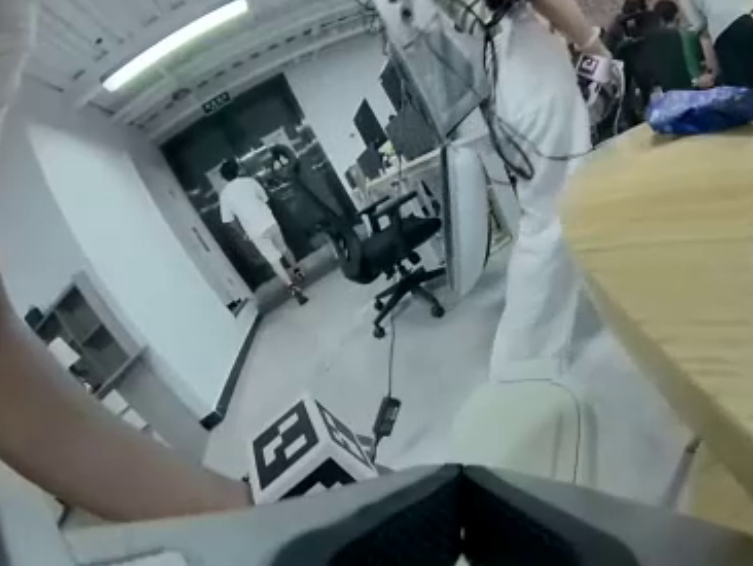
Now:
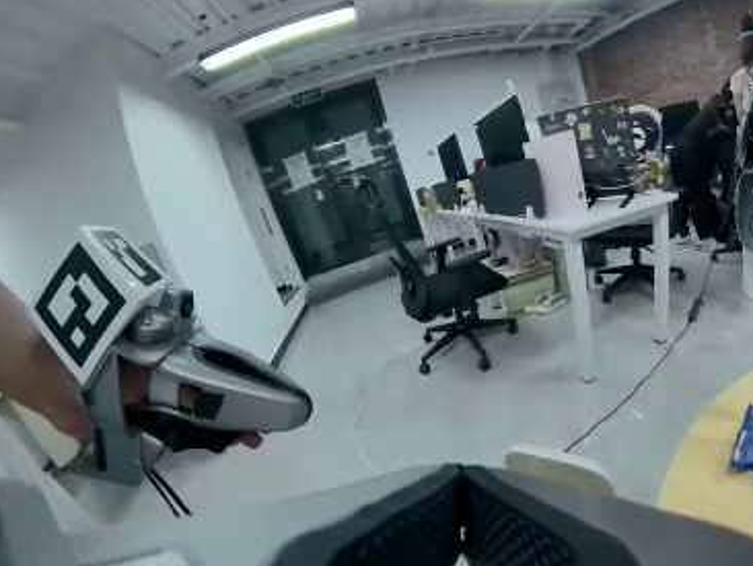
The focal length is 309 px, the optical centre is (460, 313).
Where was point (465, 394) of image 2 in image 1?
[422, 343]
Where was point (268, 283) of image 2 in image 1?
[215, 300]
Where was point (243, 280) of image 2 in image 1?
[188, 300]
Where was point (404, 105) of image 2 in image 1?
[317, 95]
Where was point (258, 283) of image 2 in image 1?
[204, 300]
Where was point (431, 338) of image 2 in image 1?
[381, 304]
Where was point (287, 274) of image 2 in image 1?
[232, 287]
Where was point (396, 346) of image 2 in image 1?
[349, 323]
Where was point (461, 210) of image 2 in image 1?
[387, 173]
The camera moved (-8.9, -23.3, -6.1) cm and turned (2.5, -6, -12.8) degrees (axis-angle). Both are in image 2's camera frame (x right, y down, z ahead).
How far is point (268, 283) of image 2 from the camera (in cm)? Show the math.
Same point in image 1: (215, 300)
Lens distortion: too large to triangulate
Depth by eye ≈ 293.0 cm
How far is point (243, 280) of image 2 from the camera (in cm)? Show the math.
Same point in image 1: (188, 300)
Lens distortion: too large to triangulate
Depth by eye ≈ 241.9 cm
